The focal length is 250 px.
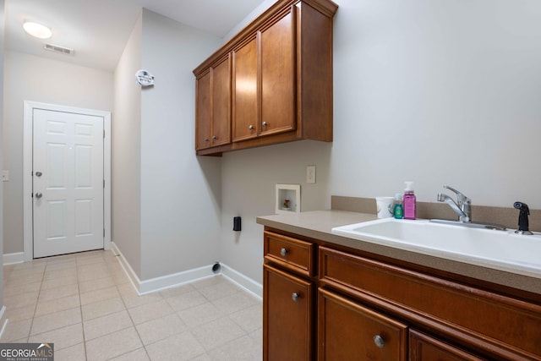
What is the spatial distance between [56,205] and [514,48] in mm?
4632

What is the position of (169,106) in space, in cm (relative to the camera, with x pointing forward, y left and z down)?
(248, 101, -74)

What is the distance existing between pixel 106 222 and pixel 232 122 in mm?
2965

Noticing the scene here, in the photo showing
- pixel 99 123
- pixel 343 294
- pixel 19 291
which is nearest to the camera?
pixel 343 294

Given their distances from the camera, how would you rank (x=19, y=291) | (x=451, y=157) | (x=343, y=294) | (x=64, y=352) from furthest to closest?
(x=19, y=291), (x=64, y=352), (x=451, y=157), (x=343, y=294)

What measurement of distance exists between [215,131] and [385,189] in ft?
4.87

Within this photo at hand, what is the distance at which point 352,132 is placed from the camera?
1527 mm

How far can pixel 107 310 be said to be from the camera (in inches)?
78.9

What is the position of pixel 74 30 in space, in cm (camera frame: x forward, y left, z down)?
(267, 211, -162)

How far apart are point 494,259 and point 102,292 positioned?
2845mm

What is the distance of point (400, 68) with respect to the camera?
1.31 meters

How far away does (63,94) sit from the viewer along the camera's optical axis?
3396 mm

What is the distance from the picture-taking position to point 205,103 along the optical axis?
2.40 metres

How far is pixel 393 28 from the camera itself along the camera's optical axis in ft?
4.39

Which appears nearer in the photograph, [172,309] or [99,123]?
[172,309]

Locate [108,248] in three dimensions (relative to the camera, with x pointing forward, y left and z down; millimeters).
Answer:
(3711, 2420, 1024)

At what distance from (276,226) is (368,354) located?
0.59m

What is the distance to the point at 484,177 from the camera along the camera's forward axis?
1.05 meters

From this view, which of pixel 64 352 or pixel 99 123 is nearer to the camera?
pixel 64 352

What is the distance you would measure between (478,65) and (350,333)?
1.21 metres

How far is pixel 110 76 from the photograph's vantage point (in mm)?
3740

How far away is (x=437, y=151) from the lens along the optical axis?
1178 millimetres

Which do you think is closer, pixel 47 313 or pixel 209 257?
pixel 47 313
